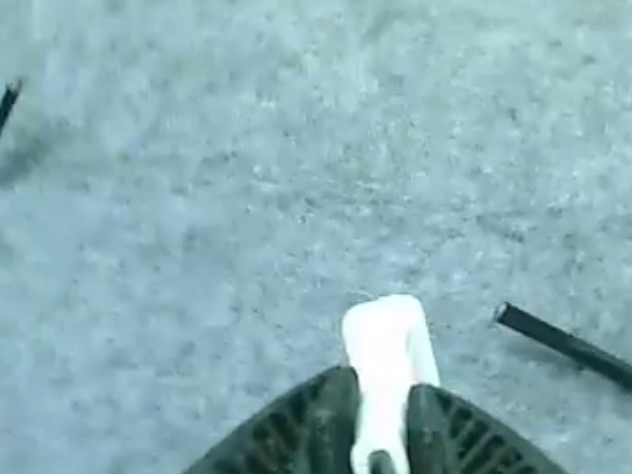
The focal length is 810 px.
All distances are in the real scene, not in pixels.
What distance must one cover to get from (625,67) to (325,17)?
0.080 meters

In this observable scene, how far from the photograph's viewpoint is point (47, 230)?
25.0cm

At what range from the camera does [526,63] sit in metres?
0.201

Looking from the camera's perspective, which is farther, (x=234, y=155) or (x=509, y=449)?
(x=234, y=155)

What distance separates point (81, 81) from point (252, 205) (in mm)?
63

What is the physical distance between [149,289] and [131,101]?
0.175 feet

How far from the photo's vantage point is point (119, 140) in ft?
0.793

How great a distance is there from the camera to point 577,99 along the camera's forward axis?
0.196 meters

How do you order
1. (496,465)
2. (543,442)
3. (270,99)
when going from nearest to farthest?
(496,465)
(543,442)
(270,99)

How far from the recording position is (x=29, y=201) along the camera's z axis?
25.2 centimetres

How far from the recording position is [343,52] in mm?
218

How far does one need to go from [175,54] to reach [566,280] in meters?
0.125

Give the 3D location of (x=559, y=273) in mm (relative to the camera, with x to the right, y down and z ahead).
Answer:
(61, 9, 196)

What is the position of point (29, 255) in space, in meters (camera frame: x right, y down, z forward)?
(-0.082, 0.006, 0.252)

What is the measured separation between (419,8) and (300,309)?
86mm

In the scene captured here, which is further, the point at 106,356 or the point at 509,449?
the point at 106,356

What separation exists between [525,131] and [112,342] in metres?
0.131

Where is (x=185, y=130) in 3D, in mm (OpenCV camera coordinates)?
(-36, -30, 234)

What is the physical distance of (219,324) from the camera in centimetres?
23.0

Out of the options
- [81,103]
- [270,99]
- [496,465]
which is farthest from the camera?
[81,103]

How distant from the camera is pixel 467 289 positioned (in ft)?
0.672

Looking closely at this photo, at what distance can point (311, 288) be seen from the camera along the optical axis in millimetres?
220
